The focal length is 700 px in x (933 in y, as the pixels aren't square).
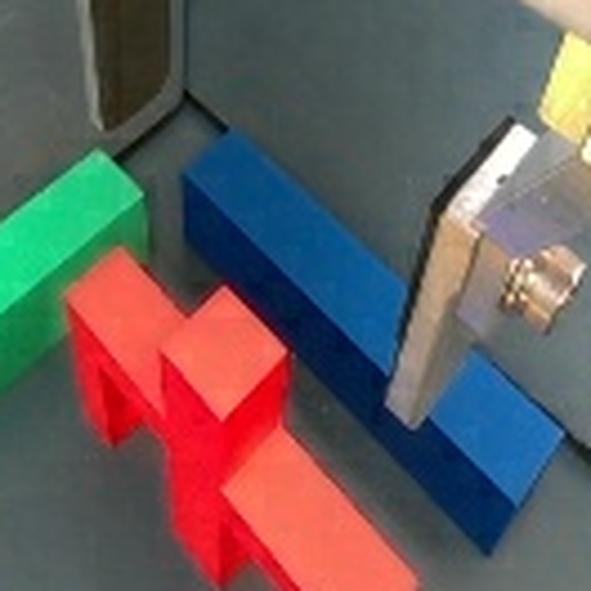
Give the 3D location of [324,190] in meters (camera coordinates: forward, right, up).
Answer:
(0.413, 0.016, 0.045)

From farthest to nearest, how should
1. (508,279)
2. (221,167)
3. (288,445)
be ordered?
1. (221,167)
2. (288,445)
3. (508,279)

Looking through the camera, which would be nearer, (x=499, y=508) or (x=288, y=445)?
(x=288, y=445)

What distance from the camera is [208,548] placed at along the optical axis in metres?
0.28

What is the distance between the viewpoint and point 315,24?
401 mm

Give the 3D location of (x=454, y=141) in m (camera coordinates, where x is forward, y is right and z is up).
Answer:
(0.369, 0.079, 0.058)

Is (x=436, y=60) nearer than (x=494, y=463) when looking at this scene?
No

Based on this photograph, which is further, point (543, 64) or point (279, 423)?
point (543, 64)

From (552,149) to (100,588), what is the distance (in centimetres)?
23.9

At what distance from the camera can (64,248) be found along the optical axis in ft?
1.07

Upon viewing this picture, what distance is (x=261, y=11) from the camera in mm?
417

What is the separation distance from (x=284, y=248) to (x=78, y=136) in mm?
135

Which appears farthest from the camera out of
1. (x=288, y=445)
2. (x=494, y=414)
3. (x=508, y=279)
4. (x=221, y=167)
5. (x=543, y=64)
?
(x=221, y=167)

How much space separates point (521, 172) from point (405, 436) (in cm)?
21.4

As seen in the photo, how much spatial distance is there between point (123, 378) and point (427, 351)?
16.1cm

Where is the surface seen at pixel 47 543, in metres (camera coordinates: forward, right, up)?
(0.290, -0.108, -0.081)

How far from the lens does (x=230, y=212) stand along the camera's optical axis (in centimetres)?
34.7

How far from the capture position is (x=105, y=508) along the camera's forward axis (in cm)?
30.2

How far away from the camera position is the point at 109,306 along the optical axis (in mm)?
273

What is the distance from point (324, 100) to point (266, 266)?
0.10 meters

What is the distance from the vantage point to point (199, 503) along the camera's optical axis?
0.26 m

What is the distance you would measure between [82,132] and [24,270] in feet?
0.31

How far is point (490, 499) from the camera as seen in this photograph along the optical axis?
11.51 inches
